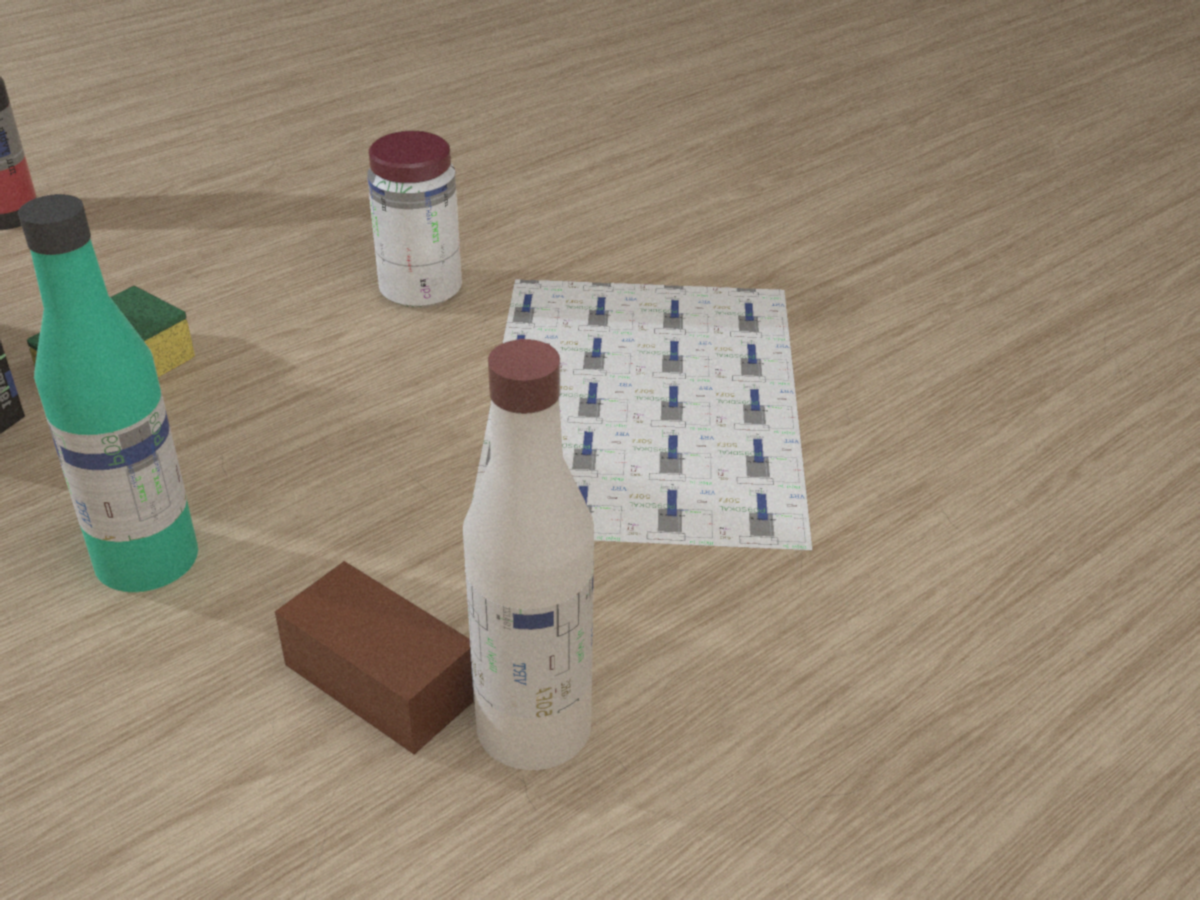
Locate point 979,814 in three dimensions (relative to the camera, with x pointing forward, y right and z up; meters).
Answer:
(0.650, 0.187, -0.179)

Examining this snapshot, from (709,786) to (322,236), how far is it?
0.614 metres

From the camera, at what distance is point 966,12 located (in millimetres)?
1501

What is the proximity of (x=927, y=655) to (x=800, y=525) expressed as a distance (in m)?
0.121

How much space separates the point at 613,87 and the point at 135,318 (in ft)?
1.955

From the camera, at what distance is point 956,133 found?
1.253 m

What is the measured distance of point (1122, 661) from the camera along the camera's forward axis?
73.0cm

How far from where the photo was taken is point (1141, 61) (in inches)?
54.96

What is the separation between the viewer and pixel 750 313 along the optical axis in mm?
1002

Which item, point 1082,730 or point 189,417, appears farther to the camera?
point 189,417

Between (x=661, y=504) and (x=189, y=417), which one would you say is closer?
(x=661, y=504)

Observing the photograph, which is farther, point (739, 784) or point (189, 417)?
point (189, 417)

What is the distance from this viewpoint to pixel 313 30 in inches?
56.40

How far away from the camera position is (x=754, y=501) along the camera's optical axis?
0.832 metres

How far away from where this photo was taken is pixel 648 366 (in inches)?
37.23

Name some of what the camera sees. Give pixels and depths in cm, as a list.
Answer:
- bottle (529,572): 58.1 cm

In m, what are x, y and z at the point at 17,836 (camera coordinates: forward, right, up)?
(0.633, -0.279, -0.185)

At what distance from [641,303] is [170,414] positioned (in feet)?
1.161
